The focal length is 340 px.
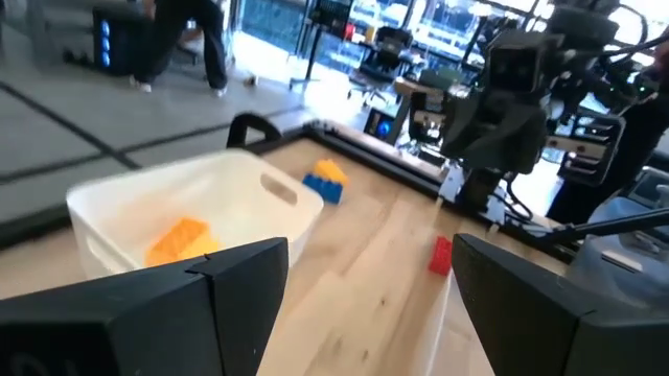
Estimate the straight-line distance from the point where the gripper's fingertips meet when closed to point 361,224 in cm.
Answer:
40.5

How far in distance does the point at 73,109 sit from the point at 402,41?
2.915 metres

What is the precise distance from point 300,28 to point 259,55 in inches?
26.76

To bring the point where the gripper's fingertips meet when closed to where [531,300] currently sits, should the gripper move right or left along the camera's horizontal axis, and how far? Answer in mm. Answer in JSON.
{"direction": "right", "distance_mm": 29}

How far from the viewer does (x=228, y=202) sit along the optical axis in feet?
1.369

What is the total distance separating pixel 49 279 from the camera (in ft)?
0.932

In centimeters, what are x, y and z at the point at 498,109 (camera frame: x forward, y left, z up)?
(31.1, -14.8, 7.6)

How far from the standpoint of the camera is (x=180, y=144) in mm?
2273

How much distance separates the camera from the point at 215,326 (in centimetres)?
6.1

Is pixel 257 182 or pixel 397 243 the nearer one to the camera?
pixel 257 182

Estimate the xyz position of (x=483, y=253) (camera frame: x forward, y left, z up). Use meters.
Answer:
(0.087, -0.038, -0.016)

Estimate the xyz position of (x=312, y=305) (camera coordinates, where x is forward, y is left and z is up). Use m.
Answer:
(0.348, 0.027, -0.118)

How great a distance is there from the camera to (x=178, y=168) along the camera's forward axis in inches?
13.53

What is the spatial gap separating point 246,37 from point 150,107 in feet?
9.119

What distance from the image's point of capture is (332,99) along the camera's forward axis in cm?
400.7

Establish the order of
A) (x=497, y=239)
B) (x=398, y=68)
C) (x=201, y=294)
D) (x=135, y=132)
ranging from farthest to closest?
1. (x=398, y=68)
2. (x=135, y=132)
3. (x=497, y=239)
4. (x=201, y=294)

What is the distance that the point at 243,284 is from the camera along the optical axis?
7.3 centimetres

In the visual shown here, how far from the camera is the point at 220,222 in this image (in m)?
0.403

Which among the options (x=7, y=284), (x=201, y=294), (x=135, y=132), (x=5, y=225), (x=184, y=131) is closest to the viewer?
(x=201, y=294)

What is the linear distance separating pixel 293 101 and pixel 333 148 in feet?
10.583

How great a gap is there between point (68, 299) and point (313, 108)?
380.1 cm

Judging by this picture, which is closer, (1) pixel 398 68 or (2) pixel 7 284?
(2) pixel 7 284

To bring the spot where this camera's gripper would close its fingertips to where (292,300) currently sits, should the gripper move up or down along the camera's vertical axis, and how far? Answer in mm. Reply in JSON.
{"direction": "down", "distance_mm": 93}

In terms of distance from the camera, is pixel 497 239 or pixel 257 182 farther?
pixel 497 239

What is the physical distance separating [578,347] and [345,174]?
58.7cm

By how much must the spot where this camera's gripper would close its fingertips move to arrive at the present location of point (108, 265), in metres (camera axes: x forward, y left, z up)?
(0.138, 0.180, -0.036)

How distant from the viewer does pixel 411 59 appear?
353.4 cm
